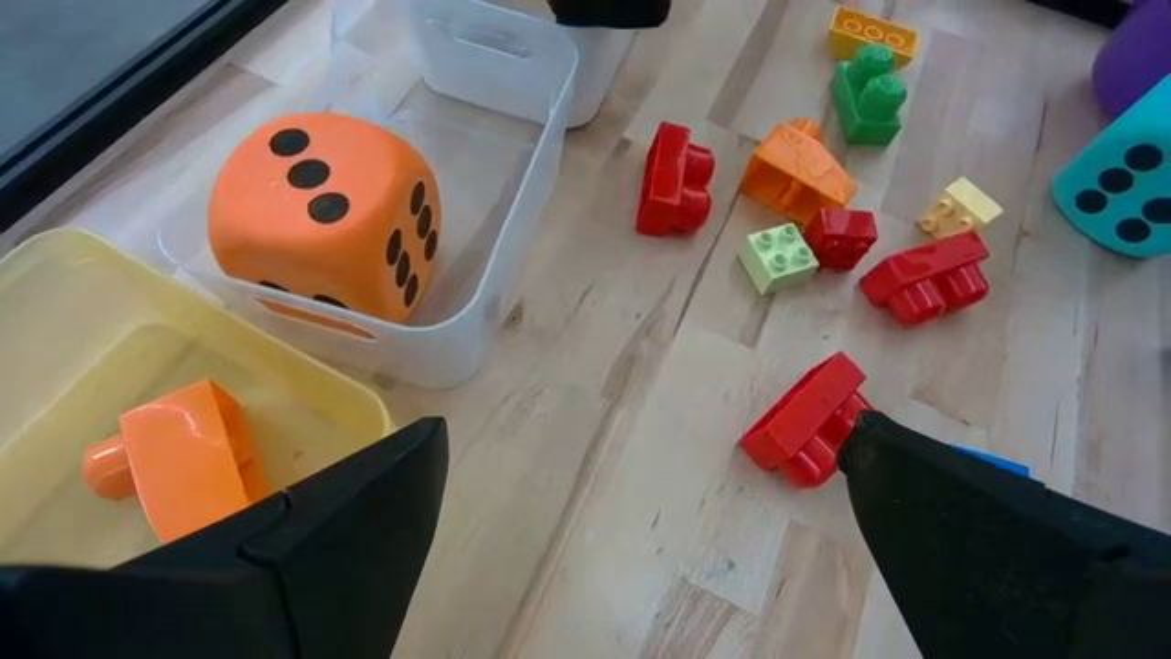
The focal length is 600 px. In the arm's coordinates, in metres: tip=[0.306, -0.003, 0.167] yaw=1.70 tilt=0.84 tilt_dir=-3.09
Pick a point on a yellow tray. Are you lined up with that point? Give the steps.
Yellow tray: at (116, 337)
Spot straight below the gripper: (580, 563)
Gap right in the image ~ -0.242 m
Gap up in the image ~ 0.105 m
Image right, in the arm's axes = (cos(yaw), sin(yaw)) = (cos(1.70), sin(1.70)) = (-0.129, 0.992)
Image up, in the arm's axes = (-sin(yaw), cos(yaw)) = (-0.992, -0.129)
Move = gap right * image right + gap up * image up = -0.242 * (-0.129, 0.992) + 0.105 * (-0.992, -0.129) = (-0.073, -0.254) m
New position = tip + move = (0.306, -0.003) + (-0.073, -0.254) = (0.233, -0.257) m
Length of the move = sqrt((-0.073)**2 + (-0.254)**2) = 0.264 m
Lined up (within 0.02 m)? 0.264 >= 0.02, so no
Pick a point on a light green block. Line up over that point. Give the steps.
Light green block: at (778, 259)
Spot straight below the gripper: (580, 563)
Gap right in the image ~ 0.109 m
Gap up in the image ~ 0.161 m
Image right, in the arm's axes = (cos(yaw), sin(yaw)) = (cos(1.70), sin(1.70)) = (-0.129, 0.992)
Image up, in the arm's axes = (-sin(yaw), cos(yaw)) = (-0.992, -0.129)
Move = gap right * image right + gap up * image up = 0.109 * (-0.129, 0.992) + 0.161 * (-0.992, -0.129) = (-0.174, 0.087) m
New position = tip + move = (0.306, -0.003) + (-0.174, 0.087) = (0.132, 0.084) m
Length of the move = sqrt((-0.174)**2 + 0.087**2) = 0.195 m
Lined up to begin with (within 0.02 m)? 0.195 >= 0.02, so no
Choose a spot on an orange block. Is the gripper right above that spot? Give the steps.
Orange block: at (798, 182)
Spot straight below the gripper: (580, 563)
Gap right in the image ~ 0.125 m
Gap up in the image ~ 0.212 m
Image right, in the arm's axes = (cos(yaw), sin(yaw)) = (cos(1.70), sin(1.70)) = (-0.129, 0.992)
Image up, in the arm's axes = (-sin(yaw), cos(yaw)) = (-0.992, -0.129)
Move = gap right * image right + gap up * image up = 0.125 * (-0.129, 0.992) + 0.212 * (-0.992, -0.129) = (-0.226, 0.097) m
New position = tip + move = (0.306, -0.003) + (-0.226, 0.097) = (0.080, 0.094) m
Length of the move = sqrt((-0.226)**2 + 0.097**2) = 0.246 m
Lined up (within 0.02 m)? 0.246 >= 0.02, so no
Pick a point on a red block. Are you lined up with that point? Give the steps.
Red block: at (681, 163)
Spot straight below the gripper: (580, 563)
Gap right in the image ~ 0.055 m
Gap up in the image ~ 0.218 m
Image right, in the arm's axes = (cos(yaw), sin(yaw)) = (cos(1.70), sin(1.70)) = (-0.129, 0.992)
Image up, in the arm's axes = (-sin(yaw), cos(yaw)) = (-0.992, -0.129)
Move = gap right * image right + gap up * image up = 0.055 * (-0.129, 0.992) + 0.218 * (-0.992, -0.129) = (-0.223, 0.026) m
New position = tip + move = (0.306, -0.003) + (-0.223, 0.026) = (0.083, 0.023) m
Length of the move = sqrt((-0.223)**2 + 0.026**2) = 0.225 m
Lined up (within 0.02 m)? 0.225 >= 0.02, so no
